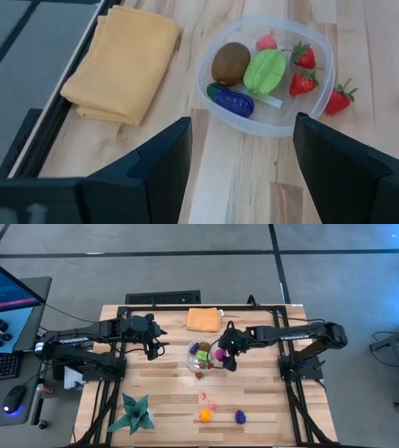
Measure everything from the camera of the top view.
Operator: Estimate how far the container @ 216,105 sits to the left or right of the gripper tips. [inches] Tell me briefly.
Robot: The left/right gap between the gripper fingers and the container @ 216,105 measures 0.5 in left.
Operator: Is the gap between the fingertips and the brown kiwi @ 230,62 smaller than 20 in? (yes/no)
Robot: yes
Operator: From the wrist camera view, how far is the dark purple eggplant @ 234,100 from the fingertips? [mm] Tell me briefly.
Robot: The gap between the jaw tips and the dark purple eggplant @ 234,100 is about 232 mm.
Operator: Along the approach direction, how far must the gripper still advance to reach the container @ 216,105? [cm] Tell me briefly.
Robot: The gripper's remaining advance to be level with the container @ 216,105 is 19.7 cm.
